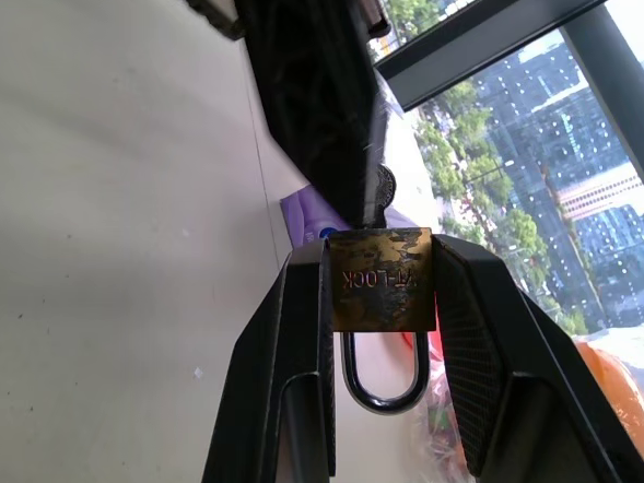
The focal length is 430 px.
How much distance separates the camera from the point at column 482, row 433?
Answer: Approx. 66 millimeters.
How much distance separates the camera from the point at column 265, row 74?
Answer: Approx. 96 millimeters.
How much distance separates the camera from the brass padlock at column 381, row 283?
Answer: Approx. 95 millimeters.
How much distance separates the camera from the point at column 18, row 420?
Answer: Approx. 163 millimeters.
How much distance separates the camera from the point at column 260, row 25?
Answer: Approx. 92 millimeters.
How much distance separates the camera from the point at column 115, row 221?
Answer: Approx. 239 millimeters.
